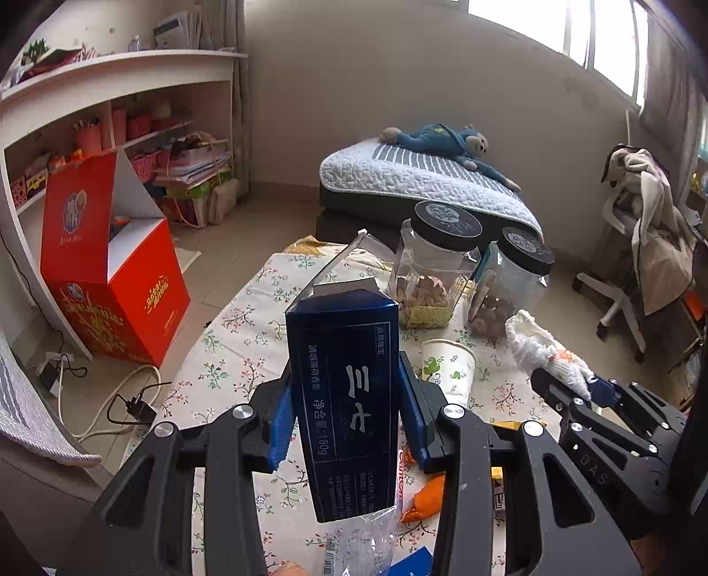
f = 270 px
Under 6 cm from the camera, the blue box @ (345,399)?
Options: No | Yes

No

checking depth order, the spot at pixel (243,193) or the red box @ (115,284) nearer the camera?
Options: the red box @ (115,284) | the spot at pixel (243,193)

the red box @ (115,284)

I need to know which of the spot at pixel (442,68) and the spot at pixel (505,201) is farther from the camera.
Options: the spot at pixel (442,68) | the spot at pixel (505,201)

the spot at pixel (442,68)

The spot at pixel (479,194) is it farther from camera than the spot at pixel (482,89)?
Options: Yes | No

No

Depth estimate for the spot at pixel (258,206), please.
Options: 213.5 cm | 380.5 cm | 119.8 cm

119.8 cm

If I'm looking through this camera, how far away is the spot at pixel (554,125)?
Options: 41.3 cm | 76.3 cm | 22.3 cm

76.3 cm

